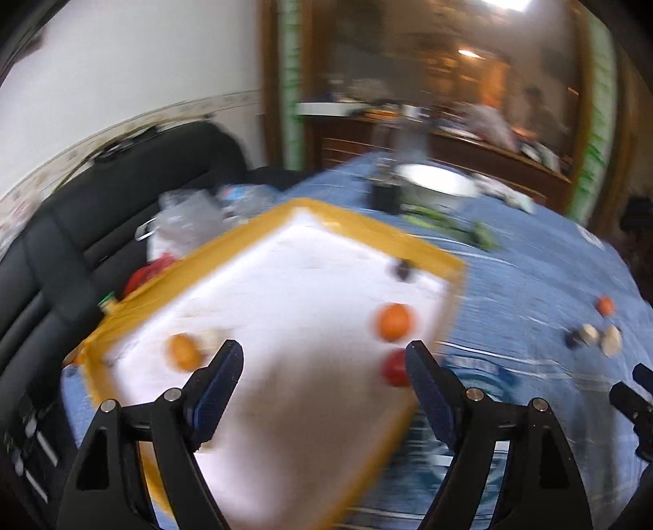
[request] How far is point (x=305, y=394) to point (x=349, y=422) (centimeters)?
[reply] approx 4.0 cm
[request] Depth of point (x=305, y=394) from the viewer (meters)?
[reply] I'd say 0.176 m.
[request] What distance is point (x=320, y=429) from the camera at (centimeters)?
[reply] 15.5 cm or so.
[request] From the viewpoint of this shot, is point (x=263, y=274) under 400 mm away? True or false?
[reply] true
